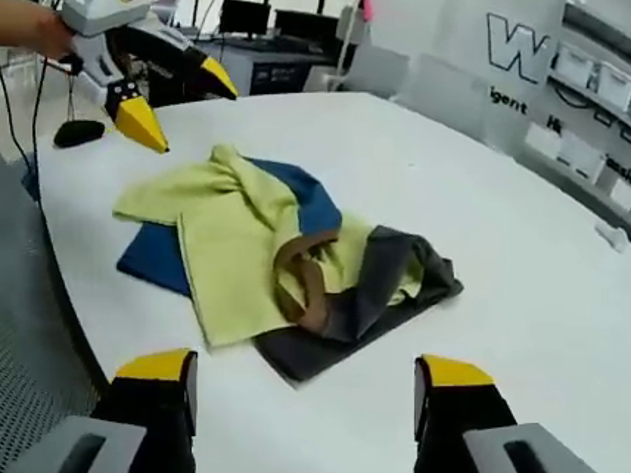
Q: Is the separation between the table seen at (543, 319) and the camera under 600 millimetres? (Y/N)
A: Y
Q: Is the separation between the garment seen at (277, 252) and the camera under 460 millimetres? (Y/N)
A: Y
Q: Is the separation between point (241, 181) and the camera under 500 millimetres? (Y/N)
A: Y
